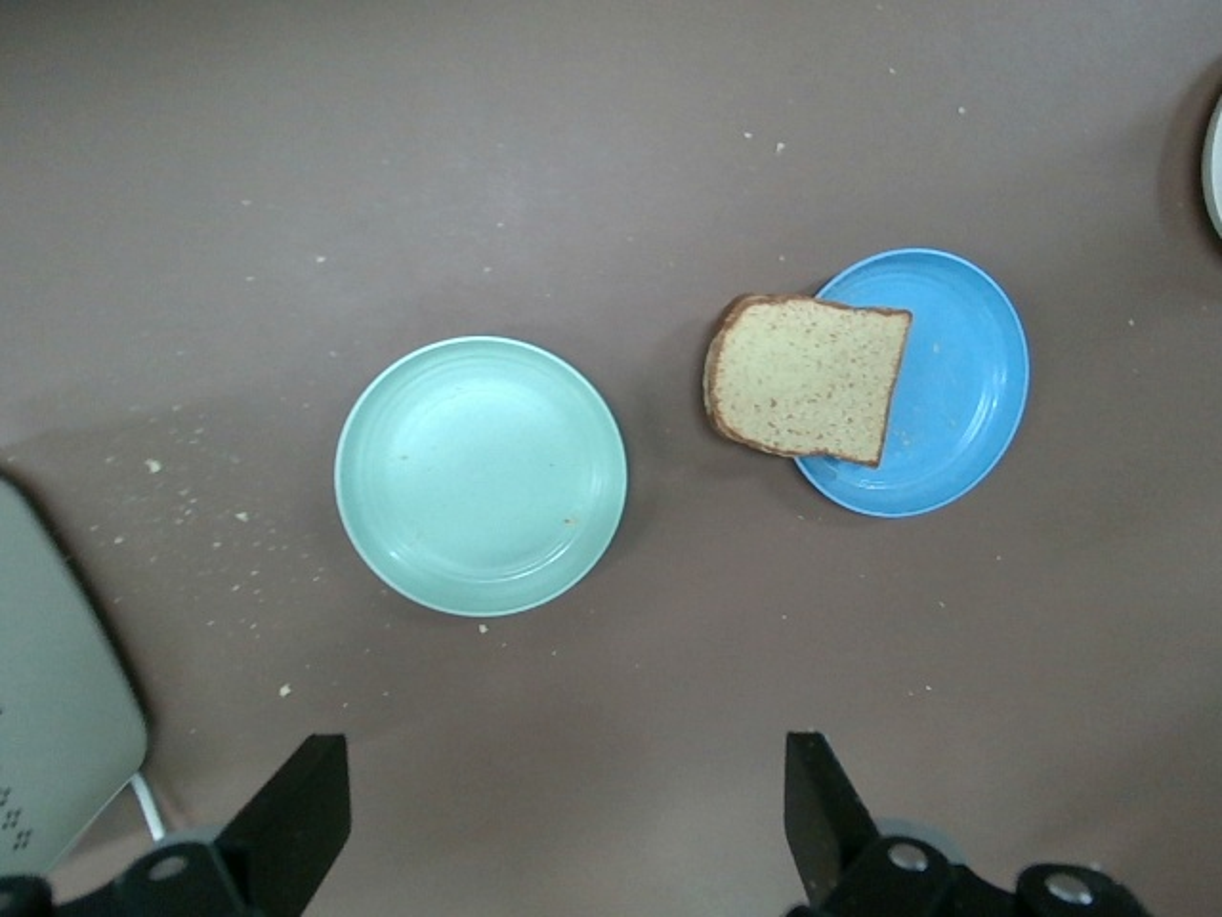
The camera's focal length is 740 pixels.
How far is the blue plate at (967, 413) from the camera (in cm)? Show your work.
Real size ≈ 19.7 cm
Edges: (899, 516), (936, 251)
Size in the image = √((936 - 899)² + (516 - 251)²) = 268 px
Depth = focal length × real size / size in the image = 740 × 19.7 / 268 = 54.4 cm
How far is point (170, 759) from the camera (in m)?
0.54
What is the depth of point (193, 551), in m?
0.51
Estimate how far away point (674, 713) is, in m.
0.59
